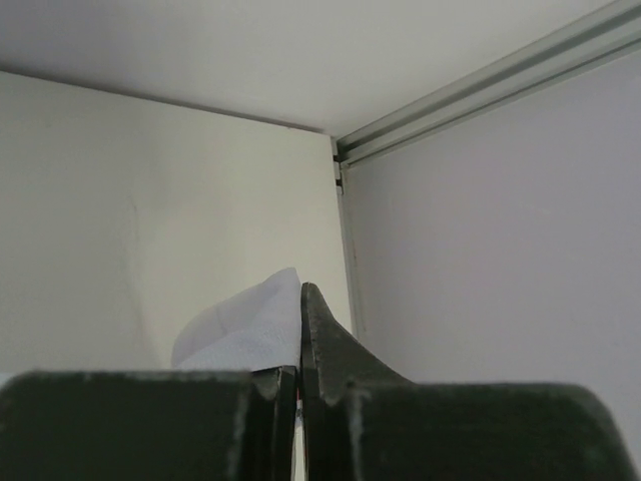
The camera depth at point (624, 39) is 321 millimetres.
Going straight from point (584, 101) to point (613, 74) covers 26 millimetres.
The camera is separated from point (2, 70) by 301 millimetres.
The estimated depth of point (110, 231) from the camera is 321 millimetres.
The camera is separated from point (613, 74) by 338 millimetres.
The estimated depth of point (629, 381) from the camera is 334 millimetres.
